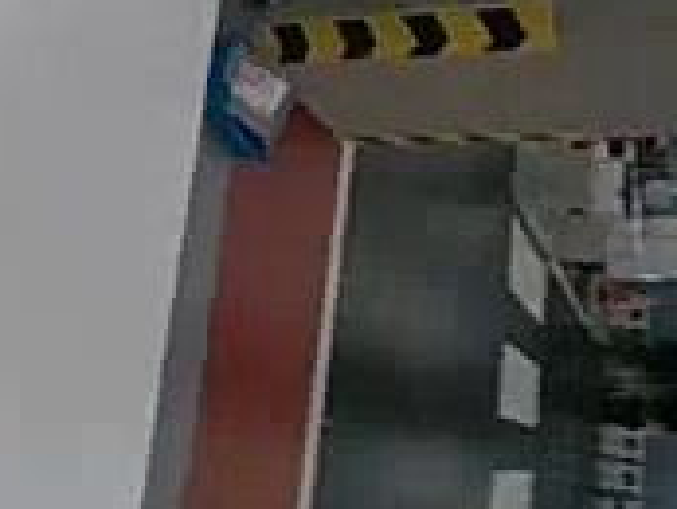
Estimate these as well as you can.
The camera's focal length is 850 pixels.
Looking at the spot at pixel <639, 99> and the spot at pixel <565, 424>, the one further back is the spot at pixel <565, 424>.
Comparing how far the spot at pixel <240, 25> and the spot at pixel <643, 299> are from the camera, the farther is the spot at pixel <643, 299>.
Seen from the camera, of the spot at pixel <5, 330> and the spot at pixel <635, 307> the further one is the spot at pixel <635, 307>.
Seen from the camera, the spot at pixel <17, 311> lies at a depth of 39 centimetres.
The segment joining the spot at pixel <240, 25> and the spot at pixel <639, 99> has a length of 113 centimetres.
